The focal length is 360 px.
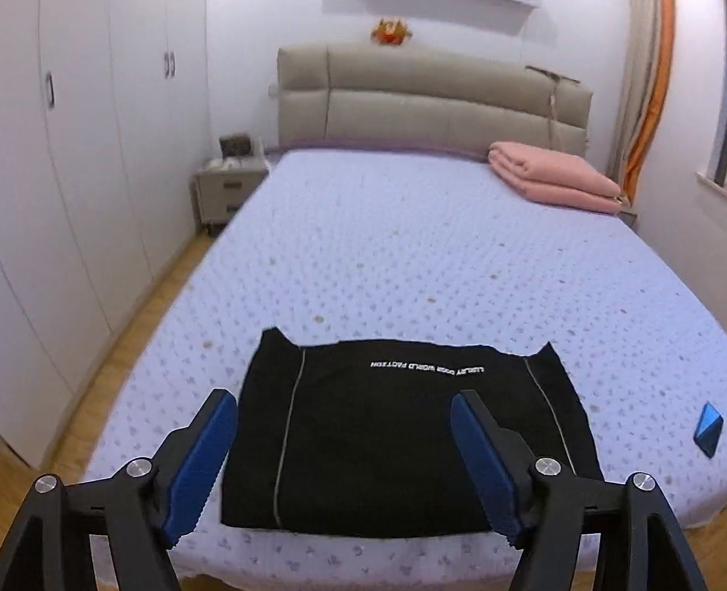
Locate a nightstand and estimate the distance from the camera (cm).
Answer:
(227, 188), 201.9 cm

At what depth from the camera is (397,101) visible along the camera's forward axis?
1.83m

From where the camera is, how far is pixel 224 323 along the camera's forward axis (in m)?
0.73

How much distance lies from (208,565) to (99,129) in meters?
1.60

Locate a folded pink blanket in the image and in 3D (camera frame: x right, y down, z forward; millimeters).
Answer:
(551, 179), at (906, -556, 1465)

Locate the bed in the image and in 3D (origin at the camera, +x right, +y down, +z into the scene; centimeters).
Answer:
[441,263], at (22.0, -9.1, 97.7)

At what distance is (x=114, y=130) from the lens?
3.847 feet

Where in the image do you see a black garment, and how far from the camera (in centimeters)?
(406, 436), 44.4 centimeters

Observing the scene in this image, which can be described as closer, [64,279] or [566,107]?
[64,279]

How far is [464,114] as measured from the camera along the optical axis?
1830mm

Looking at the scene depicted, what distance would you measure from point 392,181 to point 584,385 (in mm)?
1182

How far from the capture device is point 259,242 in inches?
40.05

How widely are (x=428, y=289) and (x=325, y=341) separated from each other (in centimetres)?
30.9

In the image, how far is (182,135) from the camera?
1.80m

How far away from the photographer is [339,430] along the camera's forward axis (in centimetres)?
45.4

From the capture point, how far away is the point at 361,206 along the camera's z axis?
127.4 cm

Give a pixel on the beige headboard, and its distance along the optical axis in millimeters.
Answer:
[429, 101], 1824 millimeters

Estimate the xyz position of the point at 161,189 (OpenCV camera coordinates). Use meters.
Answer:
(-1.113, -0.592, 1.673)

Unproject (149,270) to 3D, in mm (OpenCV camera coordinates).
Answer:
(-1136, -138, 1638)

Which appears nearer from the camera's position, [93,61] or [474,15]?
[93,61]

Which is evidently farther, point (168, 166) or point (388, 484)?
point (168, 166)

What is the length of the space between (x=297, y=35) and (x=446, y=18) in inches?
37.32
